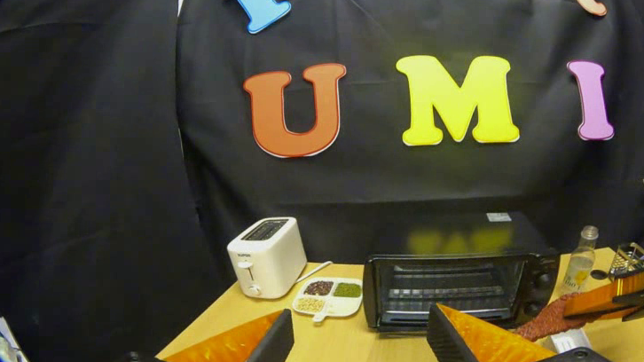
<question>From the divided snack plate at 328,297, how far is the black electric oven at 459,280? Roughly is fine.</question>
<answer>28 cm.</answer>
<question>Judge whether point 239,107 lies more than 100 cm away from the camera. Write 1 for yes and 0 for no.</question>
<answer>0</answer>
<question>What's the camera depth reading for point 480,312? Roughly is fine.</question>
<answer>39 cm.</answer>
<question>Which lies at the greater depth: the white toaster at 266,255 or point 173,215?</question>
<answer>Point 173,215.</answer>
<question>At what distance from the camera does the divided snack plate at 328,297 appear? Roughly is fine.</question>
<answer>56 cm.</answer>
